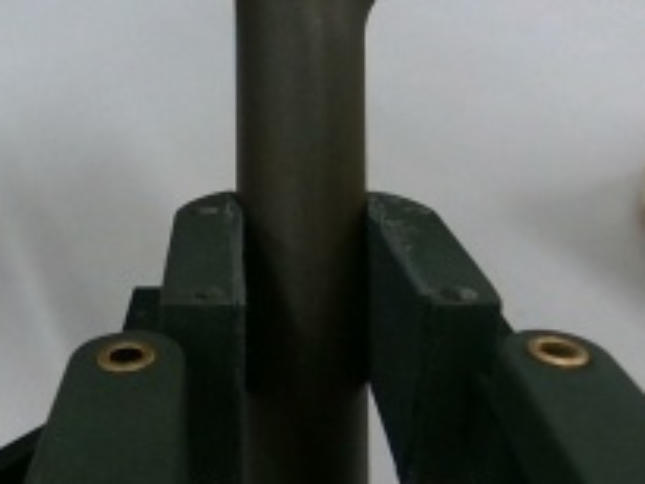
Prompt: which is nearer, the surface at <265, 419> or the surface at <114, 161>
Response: the surface at <265, 419>

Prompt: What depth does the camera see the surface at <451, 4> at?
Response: 38.9 cm

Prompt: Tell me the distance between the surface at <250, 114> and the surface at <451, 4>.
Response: 32.3 cm

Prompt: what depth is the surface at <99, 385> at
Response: 6.5 cm

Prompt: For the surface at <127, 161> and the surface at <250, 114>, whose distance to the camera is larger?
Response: the surface at <127, 161>

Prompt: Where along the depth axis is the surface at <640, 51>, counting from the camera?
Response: 35.2 cm

